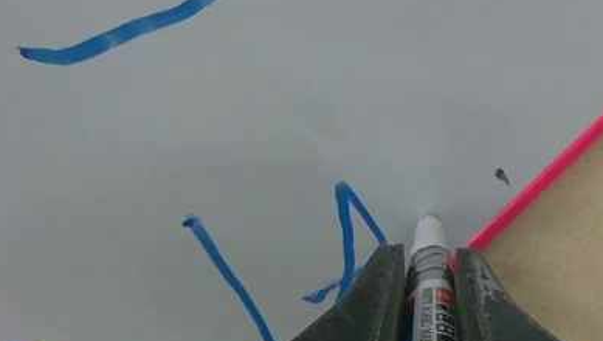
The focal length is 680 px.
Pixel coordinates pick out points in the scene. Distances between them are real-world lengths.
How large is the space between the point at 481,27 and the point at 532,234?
0.265 ft

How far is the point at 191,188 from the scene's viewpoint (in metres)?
0.16

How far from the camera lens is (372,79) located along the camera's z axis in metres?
0.16

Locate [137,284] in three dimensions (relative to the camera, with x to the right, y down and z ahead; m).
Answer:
(-0.036, 0.026, 0.166)

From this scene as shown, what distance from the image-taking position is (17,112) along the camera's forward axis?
0.14m

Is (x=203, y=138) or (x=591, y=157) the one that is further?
(x=591, y=157)

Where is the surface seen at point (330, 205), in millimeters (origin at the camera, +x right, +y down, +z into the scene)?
(8, 9, 172)

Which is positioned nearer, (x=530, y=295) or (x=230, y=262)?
(x=230, y=262)

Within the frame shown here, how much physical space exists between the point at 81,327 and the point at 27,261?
2.1cm

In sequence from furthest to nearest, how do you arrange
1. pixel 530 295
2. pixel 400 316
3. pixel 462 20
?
pixel 530 295
pixel 462 20
pixel 400 316

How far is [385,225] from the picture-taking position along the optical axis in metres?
0.18

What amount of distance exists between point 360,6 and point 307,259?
0.216ft

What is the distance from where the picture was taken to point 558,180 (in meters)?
0.21

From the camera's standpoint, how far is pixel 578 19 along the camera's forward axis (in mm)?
170

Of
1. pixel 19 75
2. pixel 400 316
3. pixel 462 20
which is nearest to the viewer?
pixel 400 316

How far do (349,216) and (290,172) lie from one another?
0.02m

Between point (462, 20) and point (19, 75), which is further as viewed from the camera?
point (462, 20)

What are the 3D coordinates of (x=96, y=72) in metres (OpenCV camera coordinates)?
(-0.039, -0.020, 0.143)

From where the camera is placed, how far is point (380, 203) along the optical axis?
17.6cm

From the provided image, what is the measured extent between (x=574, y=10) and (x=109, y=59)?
11.4cm

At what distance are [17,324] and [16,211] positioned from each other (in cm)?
2.7

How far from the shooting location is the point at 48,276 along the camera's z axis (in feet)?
0.52

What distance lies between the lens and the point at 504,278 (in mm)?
211
